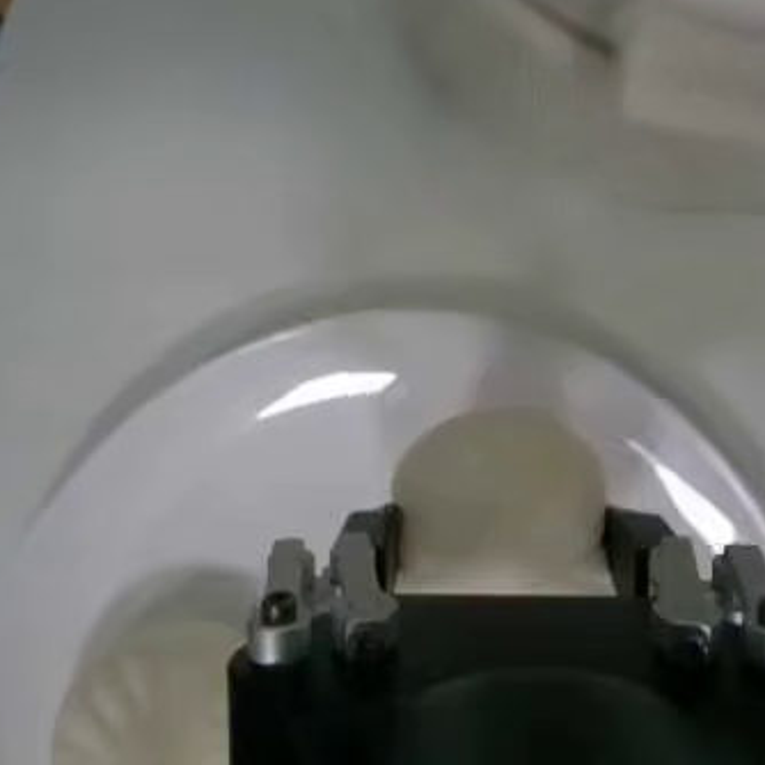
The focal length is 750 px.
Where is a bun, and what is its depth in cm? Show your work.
Pixel: (498, 484)
Opposite edges: (395, 500), (605, 500)
Apparent size = 605 − 395 = 210 px
True size ≈ 6.3 cm
Distance = focal length × true size / apparent size = 750 × 6.3 / 210 = 22.5 cm
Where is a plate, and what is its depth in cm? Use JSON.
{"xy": [186, 475], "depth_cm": 29.1}
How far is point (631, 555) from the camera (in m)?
0.20
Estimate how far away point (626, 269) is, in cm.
33.7
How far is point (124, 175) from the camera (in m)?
0.33
